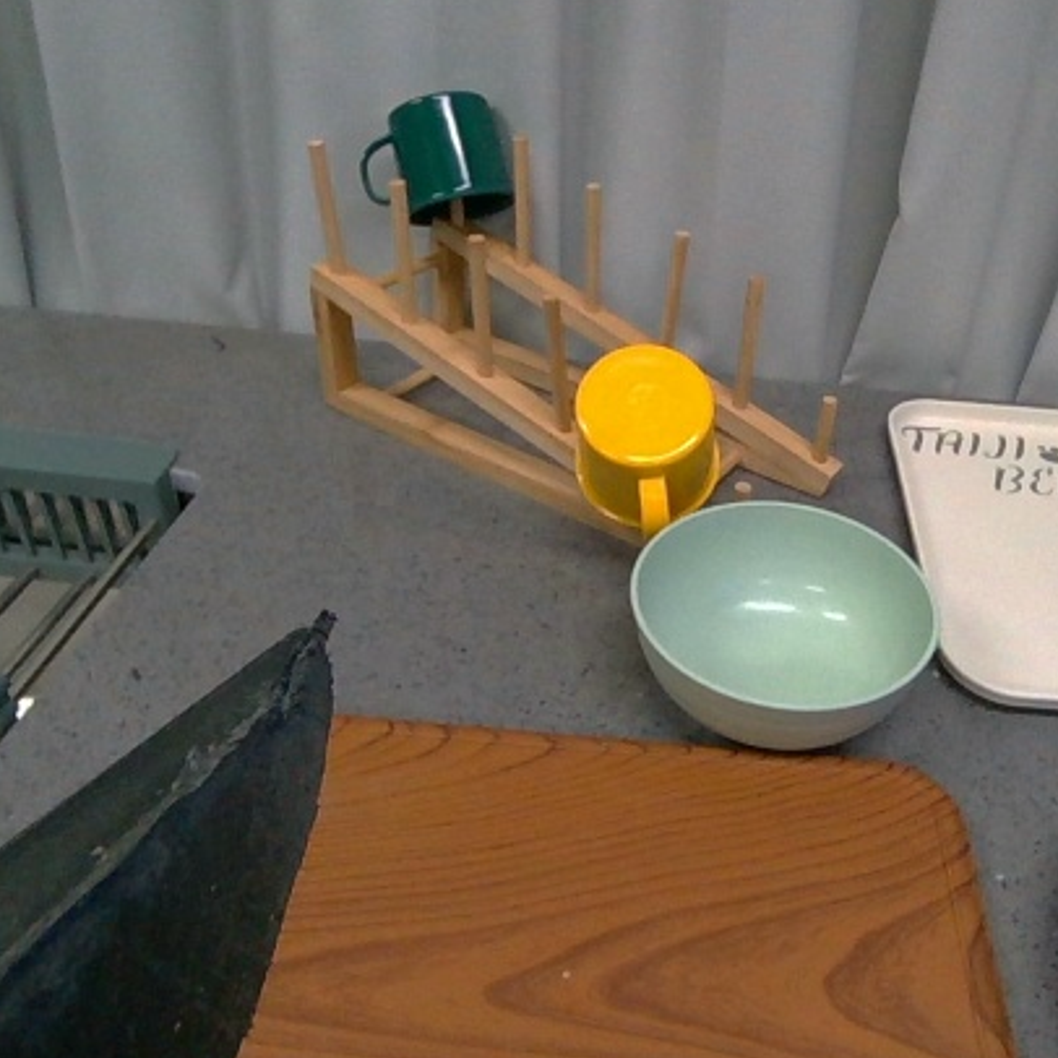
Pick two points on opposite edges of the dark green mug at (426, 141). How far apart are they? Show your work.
Physical size ≈ 7.2 cm
Opposite edges: (416, 100), (445, 214)
Apparent size = √((445 − 416)² + (214 − 100)²) = 118 px
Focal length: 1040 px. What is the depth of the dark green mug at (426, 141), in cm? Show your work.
Distance = focal length × physical size / apparent size = 1040 × 7.2 / 118 = 63.5 cm
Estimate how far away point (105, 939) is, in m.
0.07
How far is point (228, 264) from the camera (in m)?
0.77
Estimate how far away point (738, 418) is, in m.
0.64
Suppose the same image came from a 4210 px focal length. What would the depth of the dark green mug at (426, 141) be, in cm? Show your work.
Distance = focal length × physical size / apparent size = 4210 × 7.2 / 118 = 256.9 cm
